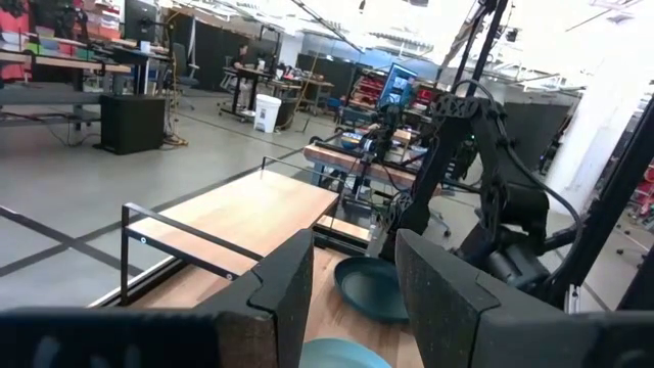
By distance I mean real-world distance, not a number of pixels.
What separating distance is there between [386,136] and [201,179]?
7.021 ft

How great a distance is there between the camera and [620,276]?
9.827 feet

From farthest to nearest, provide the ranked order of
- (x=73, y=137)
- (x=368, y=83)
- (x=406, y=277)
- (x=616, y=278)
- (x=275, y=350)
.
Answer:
(x=368, y=83) > (x=73, y=137) > (x=616, y=278) > (x=406, y=277) > (x=275, y=350)

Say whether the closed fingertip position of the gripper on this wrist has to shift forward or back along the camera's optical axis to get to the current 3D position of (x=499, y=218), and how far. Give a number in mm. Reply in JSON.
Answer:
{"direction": "forward", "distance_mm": 319}

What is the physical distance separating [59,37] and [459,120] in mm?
3865

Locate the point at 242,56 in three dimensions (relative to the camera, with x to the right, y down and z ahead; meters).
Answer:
(-1.373, -2.066, 5.242)

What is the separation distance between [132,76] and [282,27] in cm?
242.7

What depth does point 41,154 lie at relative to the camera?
9.499 feet

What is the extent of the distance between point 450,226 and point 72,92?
3978mm

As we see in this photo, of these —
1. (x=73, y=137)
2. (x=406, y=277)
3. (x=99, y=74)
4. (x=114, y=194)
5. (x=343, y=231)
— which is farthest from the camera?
(x=73, y=137)

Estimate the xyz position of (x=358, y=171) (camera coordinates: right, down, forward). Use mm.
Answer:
(152, -81, 1738)

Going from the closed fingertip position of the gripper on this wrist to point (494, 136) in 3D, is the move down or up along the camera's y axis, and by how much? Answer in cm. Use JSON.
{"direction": "up", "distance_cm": 9.5}

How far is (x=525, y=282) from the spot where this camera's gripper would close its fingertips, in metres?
0.366

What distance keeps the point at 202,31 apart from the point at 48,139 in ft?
9.479

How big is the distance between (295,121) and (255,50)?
1.273 metres

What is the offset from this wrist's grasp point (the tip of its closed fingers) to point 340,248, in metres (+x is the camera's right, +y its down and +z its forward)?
(0.018, 0.133, 0.702)

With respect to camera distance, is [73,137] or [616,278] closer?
[616,278]

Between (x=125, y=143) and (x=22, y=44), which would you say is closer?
(x=22, y=44)

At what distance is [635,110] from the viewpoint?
12.790 ft

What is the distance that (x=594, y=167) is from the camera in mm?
4180

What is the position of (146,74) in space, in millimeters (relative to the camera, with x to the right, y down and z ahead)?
(-2046, -1263, 3684)

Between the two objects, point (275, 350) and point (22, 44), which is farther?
point (22, 44)

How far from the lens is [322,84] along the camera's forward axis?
521.1cm

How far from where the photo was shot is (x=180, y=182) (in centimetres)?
305.2

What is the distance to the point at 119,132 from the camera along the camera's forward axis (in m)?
3.251

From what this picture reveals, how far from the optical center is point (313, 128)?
532.4 centimetres

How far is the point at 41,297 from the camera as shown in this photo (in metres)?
1.500
